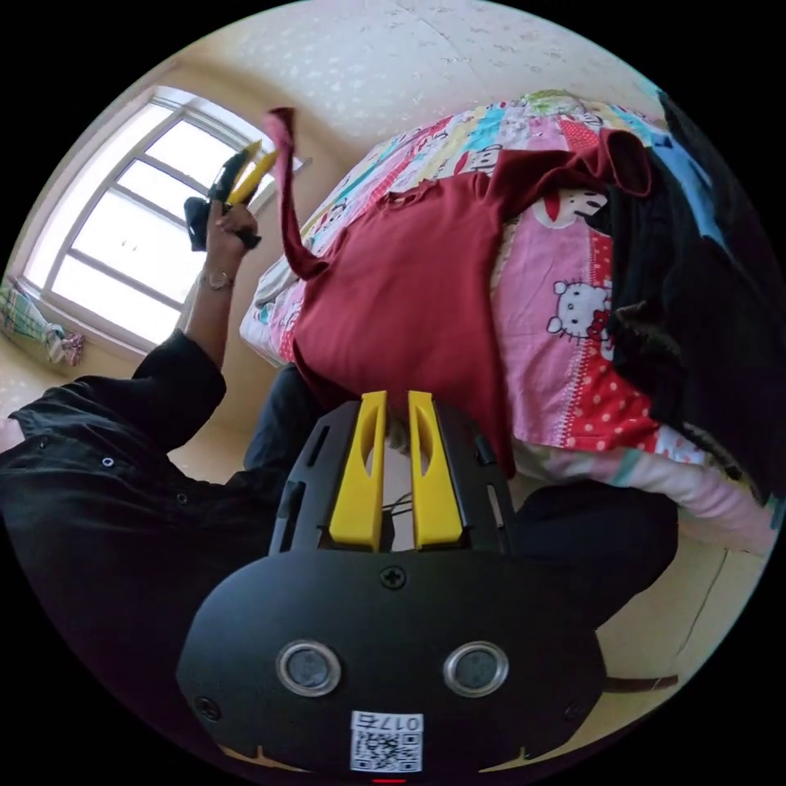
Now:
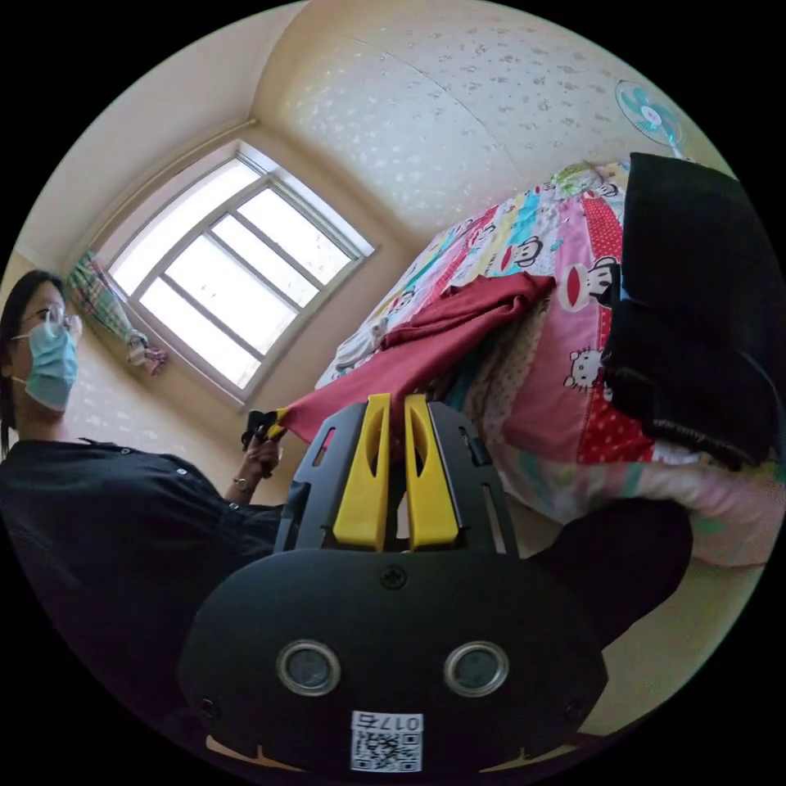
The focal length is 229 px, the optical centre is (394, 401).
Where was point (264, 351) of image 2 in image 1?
[183, 299]
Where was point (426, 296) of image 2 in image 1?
[359, 208]
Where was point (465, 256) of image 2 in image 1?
[409, 163]
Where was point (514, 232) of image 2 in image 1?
[472, 139]
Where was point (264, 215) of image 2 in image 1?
[174, 150]
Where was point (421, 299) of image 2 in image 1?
[353, 211]
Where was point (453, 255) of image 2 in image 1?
[394, 162]
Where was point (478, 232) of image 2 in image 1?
[427, 140]
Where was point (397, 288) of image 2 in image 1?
[327, 203]
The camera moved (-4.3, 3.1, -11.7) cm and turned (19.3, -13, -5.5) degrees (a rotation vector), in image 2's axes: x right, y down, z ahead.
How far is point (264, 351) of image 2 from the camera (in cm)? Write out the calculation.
Same point in image 1: (183, 299)
Lens distortion: too large to triangulate
Depth ≈ 175.3 cm
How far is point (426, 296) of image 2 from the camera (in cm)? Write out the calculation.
Same point in image 1: (359, 208)
Lens distortion: too large to triangulate
Depth ≈ 100.3 cm
